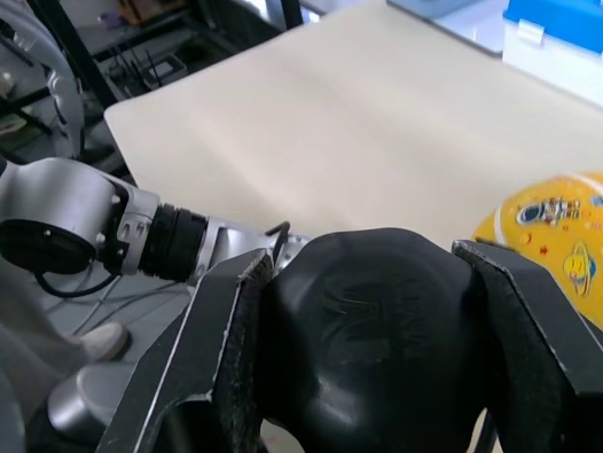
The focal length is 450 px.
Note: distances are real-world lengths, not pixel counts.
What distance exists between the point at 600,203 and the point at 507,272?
0.229m

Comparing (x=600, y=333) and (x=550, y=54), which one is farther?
(x=550, y=54)

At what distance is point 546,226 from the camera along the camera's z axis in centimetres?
26.4

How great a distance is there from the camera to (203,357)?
0.063 m

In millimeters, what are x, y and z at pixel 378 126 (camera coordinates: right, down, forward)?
(101, -129, 584)

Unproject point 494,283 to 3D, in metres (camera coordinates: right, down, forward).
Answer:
(0.034, 0.010, 0.077)

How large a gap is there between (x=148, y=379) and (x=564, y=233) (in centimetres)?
26.0

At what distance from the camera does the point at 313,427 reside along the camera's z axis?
0.229 feet

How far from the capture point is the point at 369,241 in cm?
8.5

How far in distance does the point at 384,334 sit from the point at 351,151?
50.4 cm

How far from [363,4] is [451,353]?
34.08 inches

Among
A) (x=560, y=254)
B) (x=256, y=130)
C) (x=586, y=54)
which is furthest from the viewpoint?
(x=256, y=130)

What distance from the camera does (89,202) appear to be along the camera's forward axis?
1.068 feet

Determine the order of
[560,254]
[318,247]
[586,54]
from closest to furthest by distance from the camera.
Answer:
[318,247], [560,254], [586,54]

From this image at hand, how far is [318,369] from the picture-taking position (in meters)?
0.071

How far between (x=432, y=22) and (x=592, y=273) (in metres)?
0.605

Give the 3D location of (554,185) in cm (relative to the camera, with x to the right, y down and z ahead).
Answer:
(16.4, -2.7, 28.5)

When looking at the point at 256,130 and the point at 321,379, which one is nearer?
the point at 321,379

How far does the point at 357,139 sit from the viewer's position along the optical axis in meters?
0.577

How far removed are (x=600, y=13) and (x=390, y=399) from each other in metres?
0.593

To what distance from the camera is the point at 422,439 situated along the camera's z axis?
0.067m

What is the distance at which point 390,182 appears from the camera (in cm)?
51.4

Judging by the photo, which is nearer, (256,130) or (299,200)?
(299,200)
